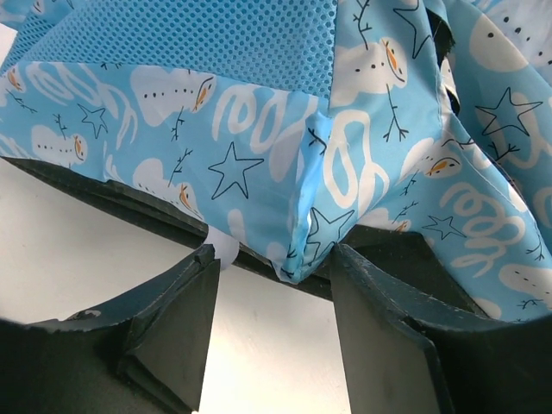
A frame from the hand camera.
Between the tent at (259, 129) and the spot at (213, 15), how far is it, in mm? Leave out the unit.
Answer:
52
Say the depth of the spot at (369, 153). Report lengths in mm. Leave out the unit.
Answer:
136
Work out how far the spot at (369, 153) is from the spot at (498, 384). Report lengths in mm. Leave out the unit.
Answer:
105
